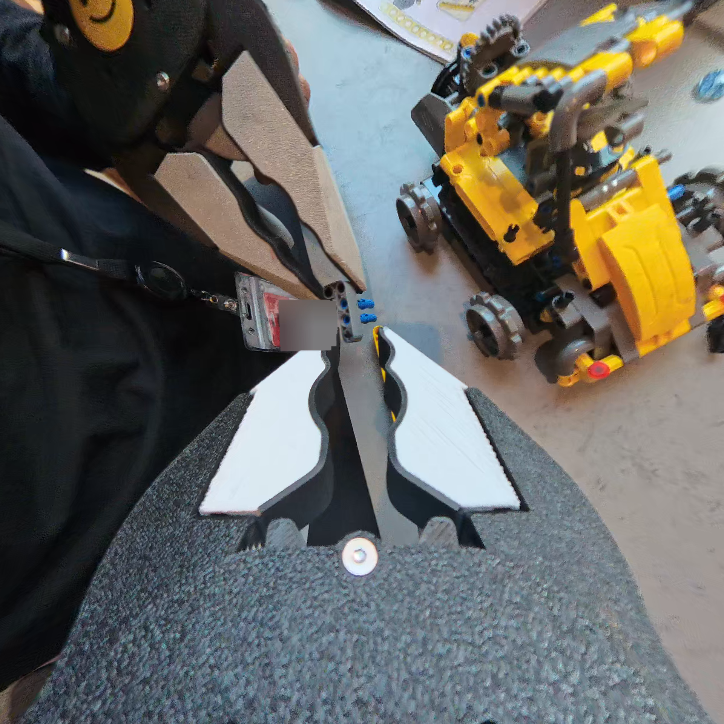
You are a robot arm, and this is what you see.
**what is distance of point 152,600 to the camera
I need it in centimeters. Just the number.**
4.9

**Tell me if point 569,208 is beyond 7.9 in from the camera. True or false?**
False.

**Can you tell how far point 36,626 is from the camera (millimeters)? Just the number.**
155

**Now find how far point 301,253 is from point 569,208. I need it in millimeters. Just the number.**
167

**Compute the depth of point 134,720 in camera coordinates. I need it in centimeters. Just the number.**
3.6

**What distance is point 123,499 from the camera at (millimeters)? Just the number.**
166

